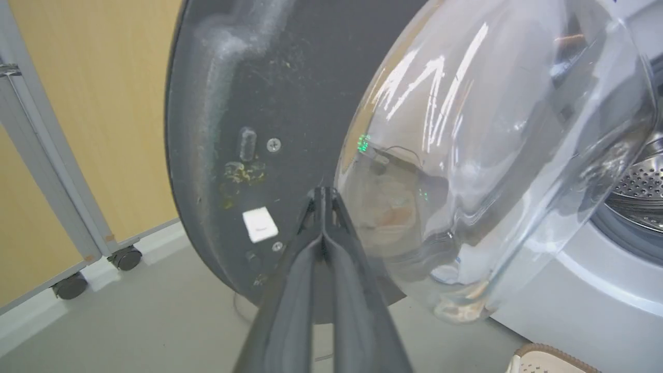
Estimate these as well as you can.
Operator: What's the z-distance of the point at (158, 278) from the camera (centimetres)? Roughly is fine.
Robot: Roughly 66 centimetres.
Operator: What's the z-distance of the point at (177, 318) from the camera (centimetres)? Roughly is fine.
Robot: Roughly 57 centimetres.
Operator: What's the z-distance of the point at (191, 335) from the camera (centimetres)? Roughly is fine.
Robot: Roughly 54 centimetres.
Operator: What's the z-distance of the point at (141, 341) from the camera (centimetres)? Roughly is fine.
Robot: Roughly 53 centimetres.
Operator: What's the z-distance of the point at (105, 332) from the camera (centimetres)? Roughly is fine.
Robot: Roughly 54 centimetres.
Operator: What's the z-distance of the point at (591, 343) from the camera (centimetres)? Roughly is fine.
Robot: Roughly 43 centimetres.
